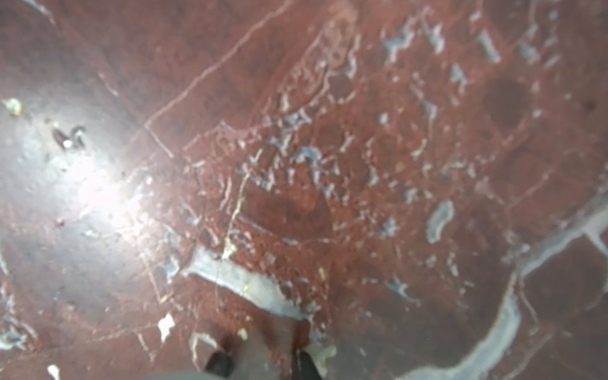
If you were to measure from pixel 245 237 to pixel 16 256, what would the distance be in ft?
0.21

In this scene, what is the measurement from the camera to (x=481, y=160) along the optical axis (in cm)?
8.3

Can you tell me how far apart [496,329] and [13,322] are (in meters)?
0.13

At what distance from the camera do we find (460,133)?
0.265ft

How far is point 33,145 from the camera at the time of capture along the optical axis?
0.245 feet

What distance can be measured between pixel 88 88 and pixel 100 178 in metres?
0.02

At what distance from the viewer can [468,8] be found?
7.3 cm

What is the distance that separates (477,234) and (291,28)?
6.3 centimetres

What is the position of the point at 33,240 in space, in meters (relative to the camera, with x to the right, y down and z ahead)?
(-0.072, 0.013, 0.082)

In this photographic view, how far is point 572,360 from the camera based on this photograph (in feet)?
0.34

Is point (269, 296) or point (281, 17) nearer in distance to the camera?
point (281, 17)

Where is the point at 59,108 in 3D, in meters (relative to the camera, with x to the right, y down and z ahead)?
(-0.057, -0.018, 0.072)

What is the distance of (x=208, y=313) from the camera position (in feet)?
0.30

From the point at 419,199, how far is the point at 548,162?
28 millimetres

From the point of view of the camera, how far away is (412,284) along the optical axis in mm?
93

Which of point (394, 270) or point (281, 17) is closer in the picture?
point (281, 17)

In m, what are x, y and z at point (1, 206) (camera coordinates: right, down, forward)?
(-0.079, 0.004, 0.079)

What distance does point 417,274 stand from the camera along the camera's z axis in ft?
0.30

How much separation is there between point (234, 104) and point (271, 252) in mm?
36

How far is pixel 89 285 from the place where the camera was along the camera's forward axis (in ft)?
0.29
